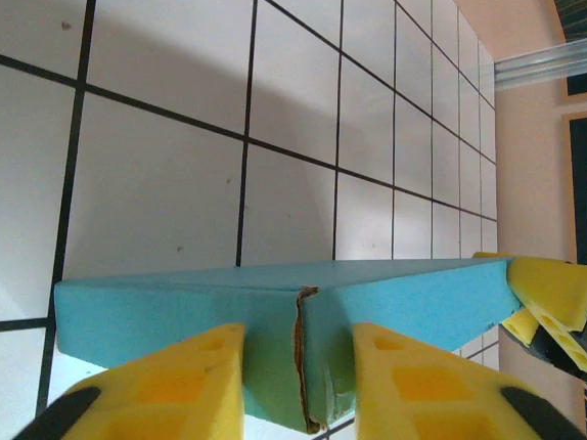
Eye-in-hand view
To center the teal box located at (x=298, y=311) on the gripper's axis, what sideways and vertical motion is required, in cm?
The sideways and vertical offset from the gripper's axis to the teal box located at (x=298, y=311) is 0.1cm to the right and 1.5cm up.

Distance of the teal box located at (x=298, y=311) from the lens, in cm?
The teal box located at (x=298, y=311) has a depth from the camera of 8.1cm.

